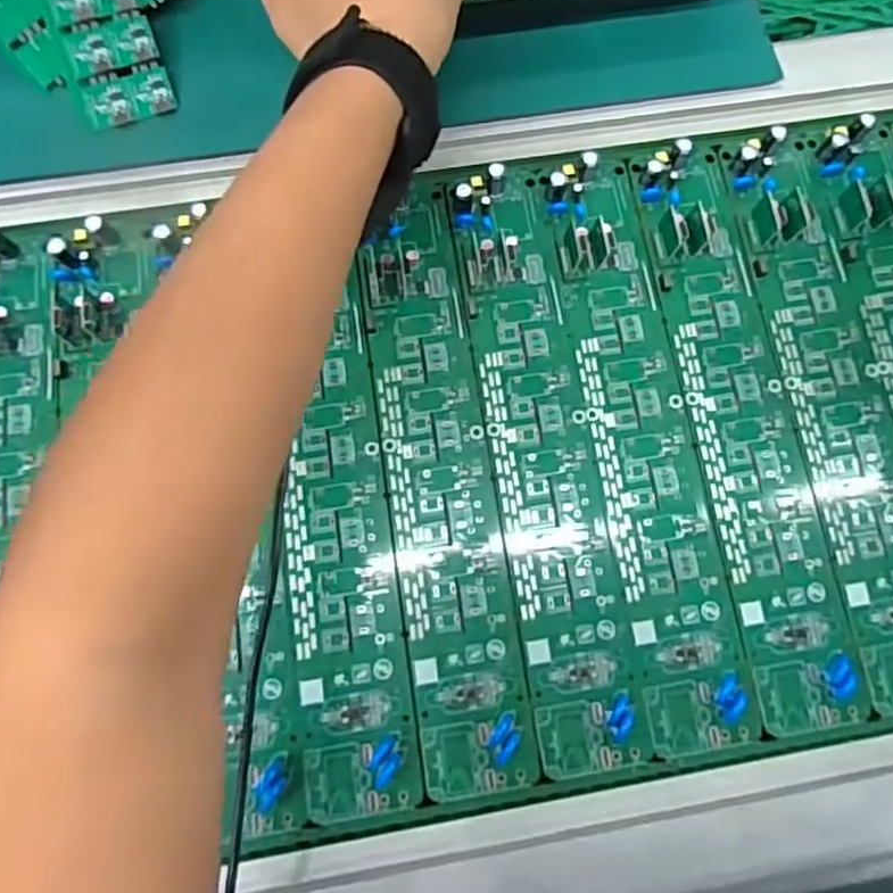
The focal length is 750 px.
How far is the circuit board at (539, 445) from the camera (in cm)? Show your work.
Opposite edges: (488, 176), (601, 779)
True size ≈ 29.0 cm
Size in pixels = √((601 - 488)² + (779 - 176)²) = 613 px
Distance = focal length × true size / size in pixels = 750 × 29.0 / 613 = 35.5 cm
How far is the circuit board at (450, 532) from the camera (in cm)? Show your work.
Opposite edges: (403, 208), (485, 803)
True size ≈ 28.2 cm
Size in pixels = √((485 - 403)² + (803 - 208)²) = 601 px
Distance = focal length × true size / size in pixels = 750 × 28.2 / 601 = 35.2 cm
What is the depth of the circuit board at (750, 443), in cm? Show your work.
Opposite edges: (675, 162), (825, 735)
True size ≈ 28.3 cm
Size in pixels = √((825 - 675)² + (735 - 162)²) = 592 px
Distance = focal length × true size / size in pixels = 750 × 28.3 / 592 = 35.9 cm
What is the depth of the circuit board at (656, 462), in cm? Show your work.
Opposite edges: (583, 190), (713, 761)
True size ≈ 28.0 cm
Size in pixels = √((713 - 583)² + (761 - 190)²) = 586 px
Distance = focal length × true size / size in pixels = 750 × 28.0 / 586 = 35.8 cm
